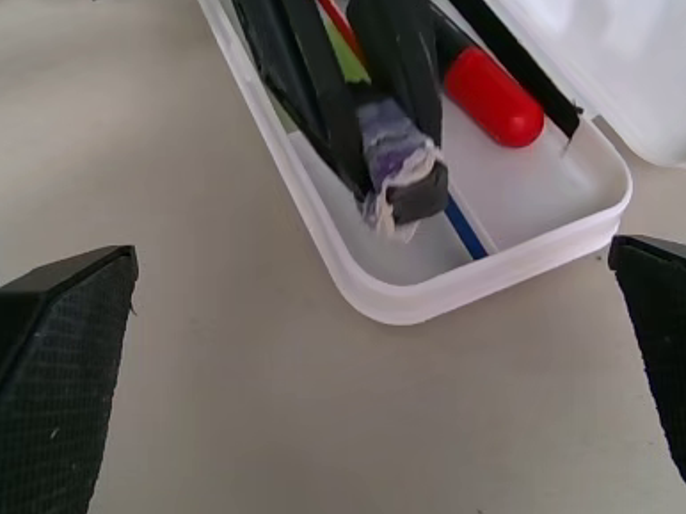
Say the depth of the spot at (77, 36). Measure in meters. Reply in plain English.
The z-distance from the camera to the spot at (77, 36) is 0.251 meters.
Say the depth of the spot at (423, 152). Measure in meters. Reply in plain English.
The z-distance from the camera to the spot at (423, 152) is 0.153 meters.
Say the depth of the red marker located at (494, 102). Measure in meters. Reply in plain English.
The z-distance from the camera to the red marker located at (494, 102) is 0.217 meters.
